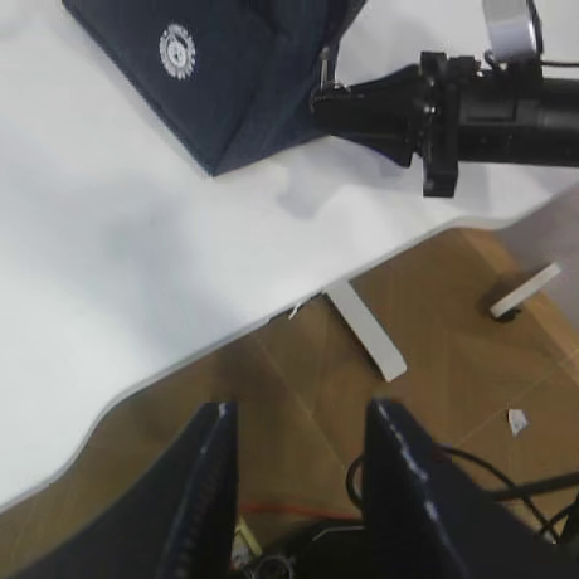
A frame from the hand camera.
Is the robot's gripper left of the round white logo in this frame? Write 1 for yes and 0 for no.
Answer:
0
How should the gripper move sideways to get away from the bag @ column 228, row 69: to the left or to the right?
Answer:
right
